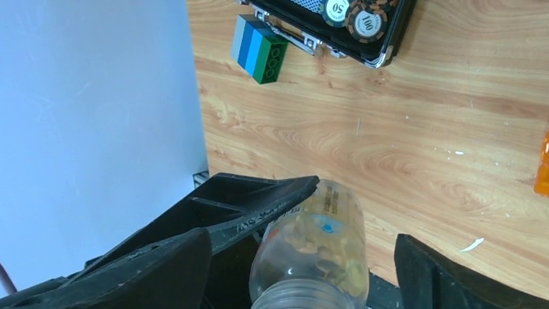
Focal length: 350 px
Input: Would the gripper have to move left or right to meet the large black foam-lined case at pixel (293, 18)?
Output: Left
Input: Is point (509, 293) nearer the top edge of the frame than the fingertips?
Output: No
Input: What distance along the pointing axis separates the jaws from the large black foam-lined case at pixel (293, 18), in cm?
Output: 33.8 cm
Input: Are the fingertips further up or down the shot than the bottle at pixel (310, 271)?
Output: Up
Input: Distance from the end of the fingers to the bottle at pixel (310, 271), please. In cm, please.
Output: 2.5 cm
